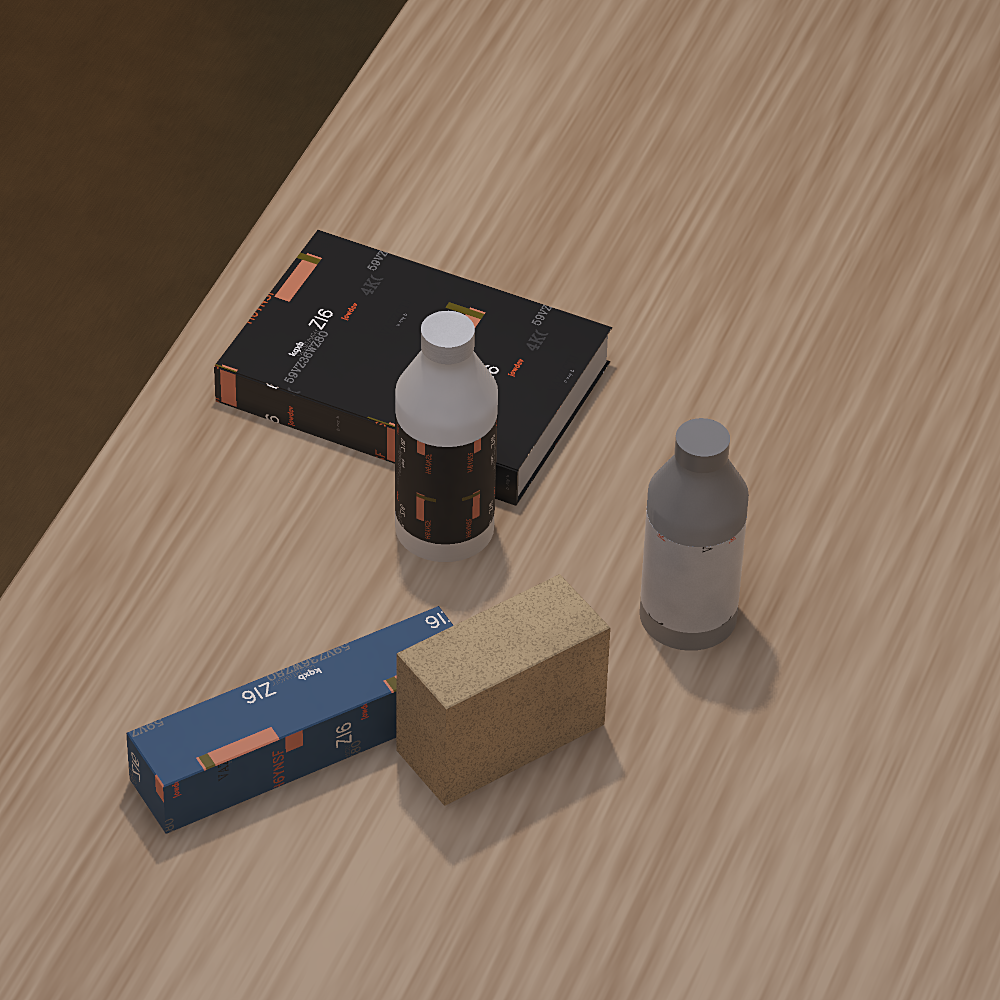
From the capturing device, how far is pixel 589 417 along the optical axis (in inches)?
92.85

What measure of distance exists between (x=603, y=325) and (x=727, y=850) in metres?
0.392

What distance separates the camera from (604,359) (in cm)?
238.6

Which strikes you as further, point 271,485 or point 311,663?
point 271,485

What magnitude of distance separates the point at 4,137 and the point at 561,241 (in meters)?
1.351

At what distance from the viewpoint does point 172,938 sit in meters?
2.074

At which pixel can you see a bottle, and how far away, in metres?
[694, 541], 2.163 metres

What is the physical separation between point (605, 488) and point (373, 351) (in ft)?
0.543

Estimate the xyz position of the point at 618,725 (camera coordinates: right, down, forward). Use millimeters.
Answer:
(66, 126, 2186)

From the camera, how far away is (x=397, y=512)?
2.270 metres

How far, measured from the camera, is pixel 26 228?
11.867ft

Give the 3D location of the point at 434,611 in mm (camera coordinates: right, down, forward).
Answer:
(-37, 62, 2189)

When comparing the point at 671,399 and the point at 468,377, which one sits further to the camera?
the point at 671,399

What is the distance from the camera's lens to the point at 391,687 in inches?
84.57

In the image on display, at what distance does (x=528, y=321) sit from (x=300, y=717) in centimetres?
35.5

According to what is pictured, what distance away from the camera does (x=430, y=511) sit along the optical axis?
7.359 feet

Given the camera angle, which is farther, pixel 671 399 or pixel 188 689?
pixel 671 399

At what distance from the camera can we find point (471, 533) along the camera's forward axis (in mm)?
2261
